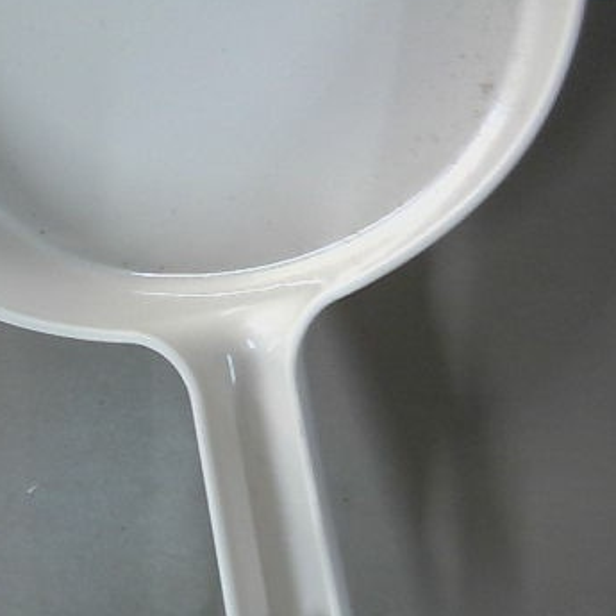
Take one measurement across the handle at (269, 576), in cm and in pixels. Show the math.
Physical span ≈ 3.0 cm
Edge pixels: (222, 585), (338, 563)
Span in pixels = √((338 − 222)² + (585 − 563)²) = 118 px
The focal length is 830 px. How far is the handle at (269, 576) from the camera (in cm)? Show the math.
Distance = focal length × physical span ÷ span in pixels = 830 × 3.0 ÷ 118 = 21.1 cm
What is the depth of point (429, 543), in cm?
26.8
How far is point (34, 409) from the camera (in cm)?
28.0
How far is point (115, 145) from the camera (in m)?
0.25
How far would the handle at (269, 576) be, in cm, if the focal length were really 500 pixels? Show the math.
Distance = focal length × physical span ÷ span in pixels = 500 × 3.0 ÷ 118 = 12.7 cm
